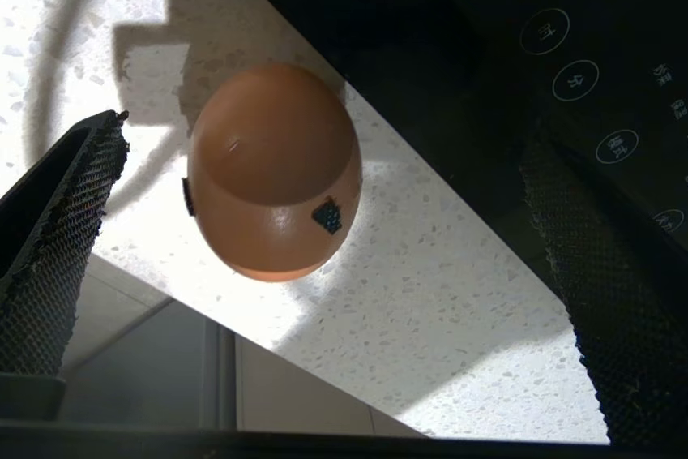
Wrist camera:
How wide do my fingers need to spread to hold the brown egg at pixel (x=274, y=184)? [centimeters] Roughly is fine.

4 cm

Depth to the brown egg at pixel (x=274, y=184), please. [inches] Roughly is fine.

5 in

